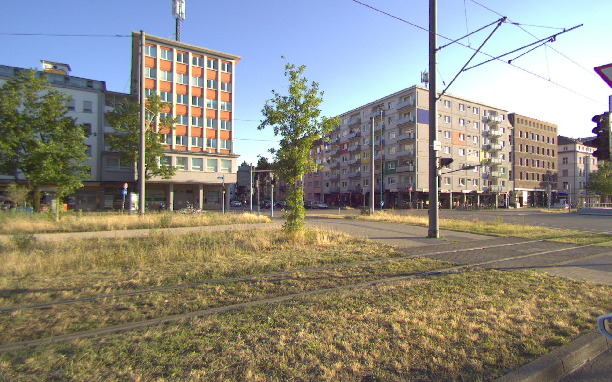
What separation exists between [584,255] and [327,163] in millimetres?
71086

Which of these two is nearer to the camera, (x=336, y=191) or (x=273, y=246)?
(x=273, y=246)

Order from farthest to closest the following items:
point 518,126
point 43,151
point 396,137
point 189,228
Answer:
point 518,126, point 396,137, point 43,151, point 189,228

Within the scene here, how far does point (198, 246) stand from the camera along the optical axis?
30.4 feet

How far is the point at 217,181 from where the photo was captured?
50.2 meters

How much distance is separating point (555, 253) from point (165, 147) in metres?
43.8

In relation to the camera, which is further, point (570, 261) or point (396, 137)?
point (396, 137)

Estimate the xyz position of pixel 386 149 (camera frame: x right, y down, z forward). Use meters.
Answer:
(15.10, -8.26, 60.91)

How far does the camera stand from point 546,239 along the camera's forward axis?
1144 centimetres

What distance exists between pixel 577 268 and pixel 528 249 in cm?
263

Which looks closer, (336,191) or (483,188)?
(483,188)

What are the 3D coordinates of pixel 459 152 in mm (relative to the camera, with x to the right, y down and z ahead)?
(29771, -7676, 61631)

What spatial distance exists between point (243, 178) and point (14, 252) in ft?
109

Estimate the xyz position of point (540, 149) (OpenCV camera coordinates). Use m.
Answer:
(57.63, -10.54, 77.98)

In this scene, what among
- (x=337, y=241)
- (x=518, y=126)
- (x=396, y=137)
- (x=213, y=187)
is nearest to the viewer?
(x=337, y=241)

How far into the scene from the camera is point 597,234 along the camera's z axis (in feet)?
42.5

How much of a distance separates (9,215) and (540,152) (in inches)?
3772

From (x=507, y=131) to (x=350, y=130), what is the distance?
117ft

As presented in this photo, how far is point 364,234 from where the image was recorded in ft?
36.4

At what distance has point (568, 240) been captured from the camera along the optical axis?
11.3 m

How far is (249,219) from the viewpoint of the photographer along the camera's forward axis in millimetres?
17467

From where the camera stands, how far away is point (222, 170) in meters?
46.6

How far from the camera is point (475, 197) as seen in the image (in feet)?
211
